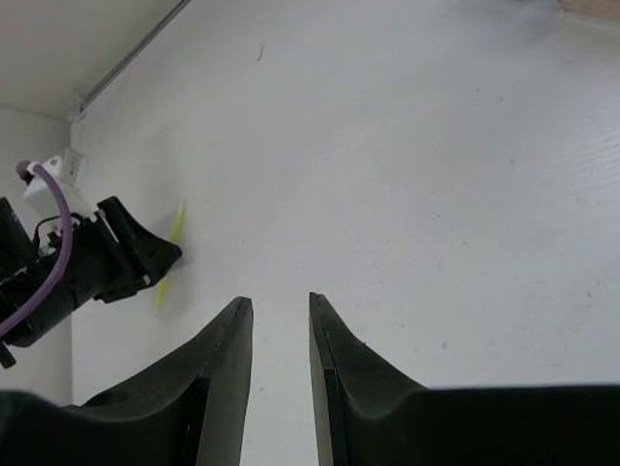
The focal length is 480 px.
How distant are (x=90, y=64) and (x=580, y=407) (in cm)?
84.2

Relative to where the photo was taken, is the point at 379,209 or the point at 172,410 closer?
the point at 172,410

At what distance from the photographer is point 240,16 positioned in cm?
53.1

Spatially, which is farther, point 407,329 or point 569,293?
point 407,329

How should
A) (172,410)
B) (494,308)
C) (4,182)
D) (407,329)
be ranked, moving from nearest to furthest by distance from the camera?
(172,410) → (494,308) → (407,329) → (4,182)

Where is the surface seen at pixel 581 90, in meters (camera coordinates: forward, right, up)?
(0.287, 0.161, 0.084)

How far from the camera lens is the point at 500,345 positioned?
0.304 meters

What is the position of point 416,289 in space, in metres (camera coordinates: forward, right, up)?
(0.348, 0.077, -0.041)

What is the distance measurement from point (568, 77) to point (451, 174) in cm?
9.0

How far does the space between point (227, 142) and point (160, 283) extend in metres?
0.198

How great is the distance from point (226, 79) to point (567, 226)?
1.276ft

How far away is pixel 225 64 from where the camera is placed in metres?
0.541

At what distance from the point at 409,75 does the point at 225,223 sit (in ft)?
0.802

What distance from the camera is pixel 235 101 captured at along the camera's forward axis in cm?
51.9

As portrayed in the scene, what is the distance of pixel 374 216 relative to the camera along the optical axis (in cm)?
38.0

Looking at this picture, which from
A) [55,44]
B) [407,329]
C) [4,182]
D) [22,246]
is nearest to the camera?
[407,329]

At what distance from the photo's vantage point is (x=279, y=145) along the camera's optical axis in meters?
0.464

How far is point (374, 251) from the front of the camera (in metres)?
0.376

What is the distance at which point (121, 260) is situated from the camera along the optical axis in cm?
45.9

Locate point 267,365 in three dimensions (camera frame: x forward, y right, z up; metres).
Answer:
(0.445, -0.040, -0.124)

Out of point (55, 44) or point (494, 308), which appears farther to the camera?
point (55, 44)

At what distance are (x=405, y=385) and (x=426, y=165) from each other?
0.292m

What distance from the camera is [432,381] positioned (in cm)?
33.2
